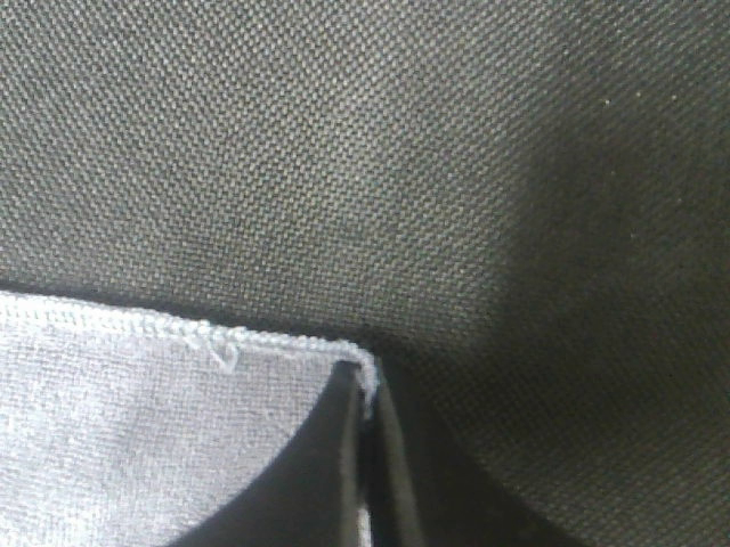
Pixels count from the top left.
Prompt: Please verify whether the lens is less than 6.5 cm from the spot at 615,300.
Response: No.

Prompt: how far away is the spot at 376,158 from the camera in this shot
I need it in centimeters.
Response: 11 cm, roughly.

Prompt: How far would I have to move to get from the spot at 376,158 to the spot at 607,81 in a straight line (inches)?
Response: My estimate is 2 in.

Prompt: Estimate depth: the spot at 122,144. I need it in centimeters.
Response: Around 12 cm.

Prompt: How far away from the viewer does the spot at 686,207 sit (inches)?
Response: Roughly 4 in from the viewpoint.

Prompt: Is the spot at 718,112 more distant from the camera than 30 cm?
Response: No.

